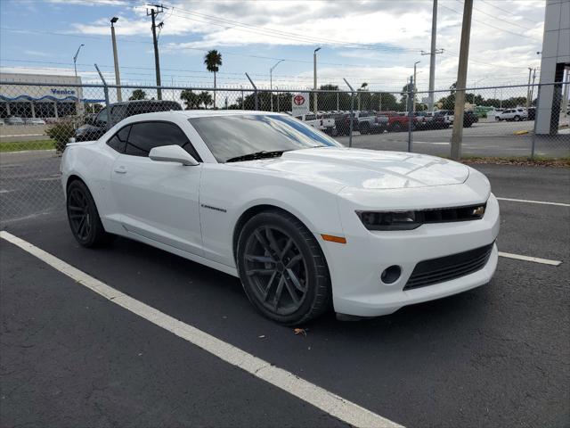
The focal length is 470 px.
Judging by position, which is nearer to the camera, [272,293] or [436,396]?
[436,396]

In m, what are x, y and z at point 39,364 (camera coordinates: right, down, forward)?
(-1.47, 0.90, 2.82)

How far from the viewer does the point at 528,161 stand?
1173cm

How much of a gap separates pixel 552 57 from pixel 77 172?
74.7ft

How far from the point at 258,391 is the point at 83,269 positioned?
273cm

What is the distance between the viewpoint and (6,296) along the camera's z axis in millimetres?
3885

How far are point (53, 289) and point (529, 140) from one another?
64.5ft

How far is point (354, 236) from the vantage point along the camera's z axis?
270 cm

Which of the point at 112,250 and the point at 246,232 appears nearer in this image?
the point at 246,232

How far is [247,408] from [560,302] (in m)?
2.51

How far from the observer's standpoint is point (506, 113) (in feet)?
126

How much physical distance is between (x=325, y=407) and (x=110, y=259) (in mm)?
3207

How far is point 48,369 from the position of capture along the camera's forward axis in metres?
2.75

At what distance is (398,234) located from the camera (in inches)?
107

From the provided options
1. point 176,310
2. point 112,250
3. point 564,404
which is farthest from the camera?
point 112,250

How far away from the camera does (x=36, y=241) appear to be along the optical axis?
5.55 m

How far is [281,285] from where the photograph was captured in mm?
3137

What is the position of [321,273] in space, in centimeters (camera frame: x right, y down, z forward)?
(22, 36, 285)

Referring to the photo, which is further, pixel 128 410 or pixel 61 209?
pixel 61 209

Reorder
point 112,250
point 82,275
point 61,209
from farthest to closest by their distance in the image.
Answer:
1. point 61,209
2. point 112,250
3. point 82,275

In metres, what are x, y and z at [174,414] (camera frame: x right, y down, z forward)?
(-0.55, 0.98, 2.31)

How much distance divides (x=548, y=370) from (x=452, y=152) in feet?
35.8

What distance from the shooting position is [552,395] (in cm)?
236
